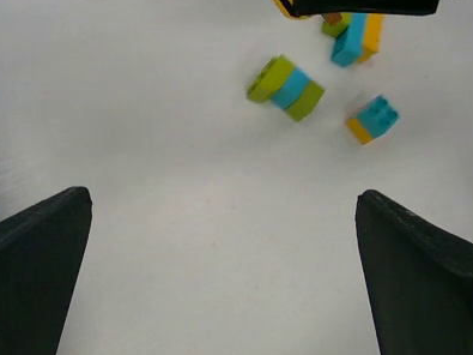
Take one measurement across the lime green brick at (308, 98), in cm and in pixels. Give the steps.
True size ≈ 4.2 cm
Endpoints: (292, 119), (319, 85)
Apparent size = sqrt((319 - 292)^2 + (119 - 85)^2) = 43 px
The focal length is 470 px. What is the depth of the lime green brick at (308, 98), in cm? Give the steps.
Distance = focal length * true size / apparent size = 470 * 4.2 / 43 = 45.9 cm
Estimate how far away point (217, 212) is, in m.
0.421
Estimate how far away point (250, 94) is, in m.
0.459
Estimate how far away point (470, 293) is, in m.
0.075
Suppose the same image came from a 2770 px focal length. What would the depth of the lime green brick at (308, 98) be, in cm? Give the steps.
Distance = focal length * true size / apparent size = 2770 * 4.2 / 43 = 270.6 cm
